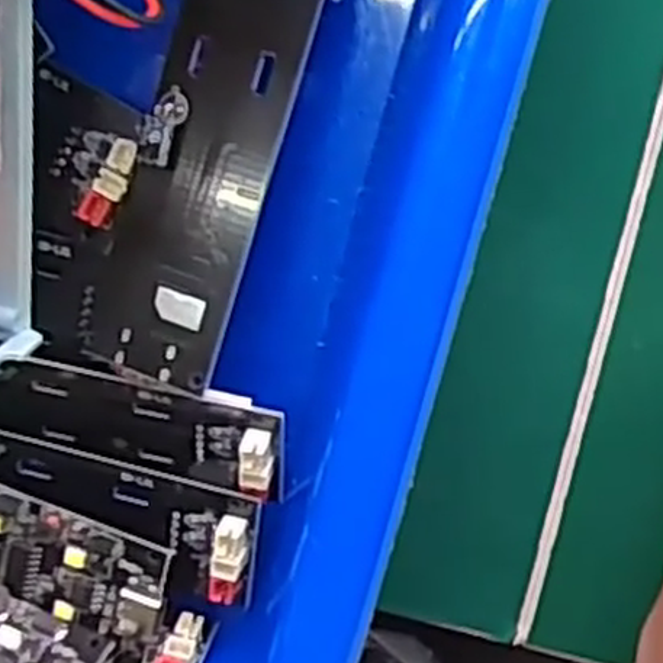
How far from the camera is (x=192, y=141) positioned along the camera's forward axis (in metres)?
0.170

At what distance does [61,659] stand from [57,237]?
6.9 cm

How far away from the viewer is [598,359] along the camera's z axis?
213 millimetres

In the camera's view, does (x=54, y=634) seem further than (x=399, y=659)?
No

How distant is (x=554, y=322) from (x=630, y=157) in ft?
0.119

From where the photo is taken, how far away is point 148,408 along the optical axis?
0.592 ft

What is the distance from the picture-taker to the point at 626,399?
8.42 inches

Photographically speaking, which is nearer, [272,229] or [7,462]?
[272,229]

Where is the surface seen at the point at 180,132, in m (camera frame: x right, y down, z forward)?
(-0.024, -0.032, 0.169)

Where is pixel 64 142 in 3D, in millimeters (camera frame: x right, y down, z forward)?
(-44, -31, 176)

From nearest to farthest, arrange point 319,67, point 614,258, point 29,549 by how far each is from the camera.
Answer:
1. point 319,67
2. point 29,549
3. point 614,258

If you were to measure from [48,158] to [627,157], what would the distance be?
0.109 meters

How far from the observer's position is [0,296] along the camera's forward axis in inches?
7.02

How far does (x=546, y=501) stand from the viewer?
221 mm

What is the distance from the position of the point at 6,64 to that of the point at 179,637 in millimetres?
100

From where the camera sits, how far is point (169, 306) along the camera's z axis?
0.170 meters

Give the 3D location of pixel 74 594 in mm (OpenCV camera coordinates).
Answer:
(-43, 44, 185)

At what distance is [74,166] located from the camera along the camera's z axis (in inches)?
6.99

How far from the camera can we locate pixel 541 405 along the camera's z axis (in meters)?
0.216

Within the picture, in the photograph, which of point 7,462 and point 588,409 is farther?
point 588,409

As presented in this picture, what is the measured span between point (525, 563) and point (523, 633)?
0.051 ft

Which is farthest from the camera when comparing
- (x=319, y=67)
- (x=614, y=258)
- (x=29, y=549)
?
(x=614, y=258)

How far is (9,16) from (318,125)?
4.9 centimetres
